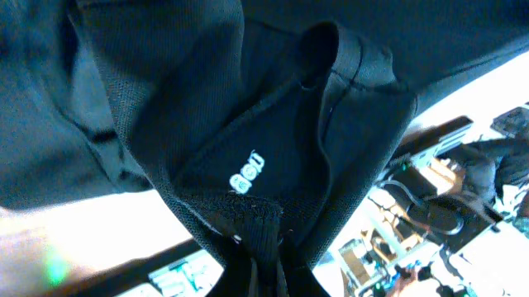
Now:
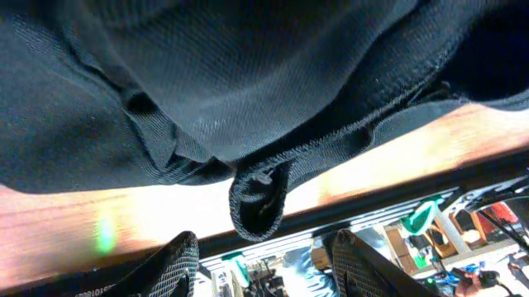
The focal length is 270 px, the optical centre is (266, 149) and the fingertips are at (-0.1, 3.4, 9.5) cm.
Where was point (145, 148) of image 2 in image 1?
[102, 168]
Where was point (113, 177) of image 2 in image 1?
[80, 190]
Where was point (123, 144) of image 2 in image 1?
[86, 167]
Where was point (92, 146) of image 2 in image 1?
[63, 170]
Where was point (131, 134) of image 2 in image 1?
[91, 159]
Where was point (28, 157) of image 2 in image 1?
[17, 182]
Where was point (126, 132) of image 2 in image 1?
[88, 158]
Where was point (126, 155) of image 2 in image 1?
[89, 174]
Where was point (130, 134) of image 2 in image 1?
[91, 159]
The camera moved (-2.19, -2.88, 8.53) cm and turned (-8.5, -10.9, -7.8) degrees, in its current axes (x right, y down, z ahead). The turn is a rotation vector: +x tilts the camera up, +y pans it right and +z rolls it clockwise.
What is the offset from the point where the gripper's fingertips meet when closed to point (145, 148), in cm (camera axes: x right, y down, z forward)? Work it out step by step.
Match in image 1: (102, 168)
Lens distortion: small
Corrected for the turn = (102, 168) rotated by (8.5, 10.9, 7.8) degrees = (167, 111)
Parallax in y = 111 - 148 = -37 px
Pixels from centre = 111 - 149 = -38 px
Depth = (focal length * move down - pixels from centre * move ahead) / parallax = (270 * (-2.88) - (-38) * 8.53) / (-37) = (-777.6 - (-324.14)) / (-37) = -453.46 / (-37) = 12.3 cm
Right of the camera = (x - centre x) * depth / focal length = (145 - 266) * 12.3 / 270 = -5.5 cm
Down from the camera = (y - centre y) * depth / focal length = (148 - 149) * 12.3 / 270 = 0.0 cm
Offset = (right, down, depth) - fingertips = (-5.5, 0.0, 12.3) - (-0.1, 3.4, 9.5) = (-5.4, -3.4, 2.8) cm
Between the fingers? no
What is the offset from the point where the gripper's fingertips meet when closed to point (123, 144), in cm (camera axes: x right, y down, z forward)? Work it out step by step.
Match in image 1: (86, 167)
Lens distortion: small
Corrected for the turn = (86, 167) rotated by (8.5, 10.9, 7.8) degrees = (153, 108)
Parallax in y = 108 - 144 = -36 px
Pixels from centre = 108 - 149 = -41 px
Depth = (focal length * move down - pixels from centre * move ahead) / parallax = (270 * (-2.88) - (-41) * 8.53) / (-36) = (-777.6 - (-349.73)) / (-36) = -427.87 / (-36) = 11.9 cm
Right of the camera = (x - centre x) * depth / focal length = (123 - 266) * 11.9 / 270 = -6.3 cm
Down from the camera = (y - centre y) * depth / focal length = (144 - 149) * 11.9 / 270 = -0.2 cm
Offset = (right, down, depth) - fingertips = (-6.3, -0.2, 11.9) - (-0.1, 3.4, 9.5) = (-6.2, -3.6, 2.4) cm
Between the fingers? no
